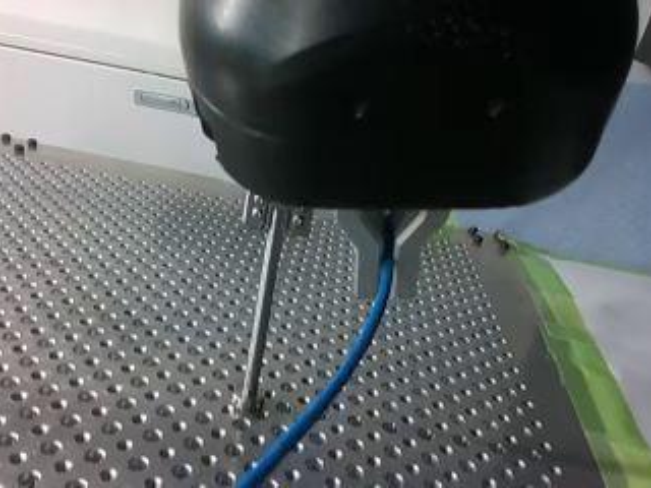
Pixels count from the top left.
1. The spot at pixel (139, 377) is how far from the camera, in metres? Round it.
Looks like 0.34 metres.
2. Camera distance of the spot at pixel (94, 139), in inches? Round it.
The camera is 46 inches from the spot at pixel (94, 139).
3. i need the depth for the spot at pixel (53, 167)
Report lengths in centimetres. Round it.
Depth: 64 centimetres.
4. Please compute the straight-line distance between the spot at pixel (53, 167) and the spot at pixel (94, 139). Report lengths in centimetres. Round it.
Just about 56 centimetres.
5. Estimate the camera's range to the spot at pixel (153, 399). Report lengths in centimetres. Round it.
Maybe 33 centimetres.
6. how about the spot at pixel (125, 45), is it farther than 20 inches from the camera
Yes.
